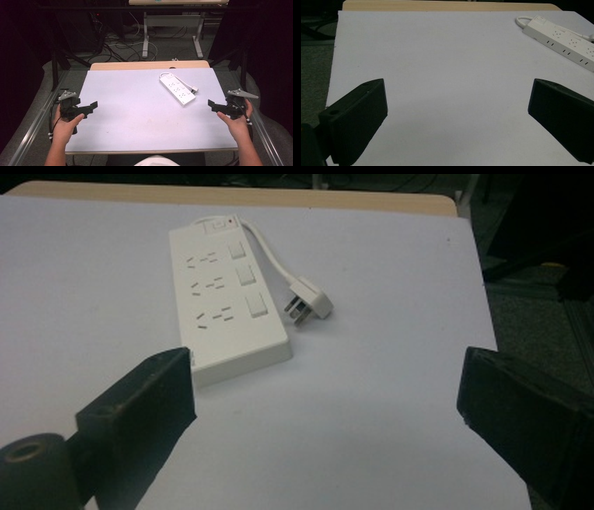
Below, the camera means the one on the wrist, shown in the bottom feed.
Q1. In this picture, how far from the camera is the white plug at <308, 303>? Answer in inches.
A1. 10.2 in.

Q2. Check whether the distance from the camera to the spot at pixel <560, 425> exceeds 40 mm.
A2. Yes.

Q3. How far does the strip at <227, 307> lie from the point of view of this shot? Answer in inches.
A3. 10.7 in.

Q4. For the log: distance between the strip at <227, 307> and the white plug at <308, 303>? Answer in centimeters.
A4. 7.3 cm.

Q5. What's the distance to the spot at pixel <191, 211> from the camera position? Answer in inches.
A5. 17.2 in.

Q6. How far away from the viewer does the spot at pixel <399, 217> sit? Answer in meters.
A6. 0.379 m.

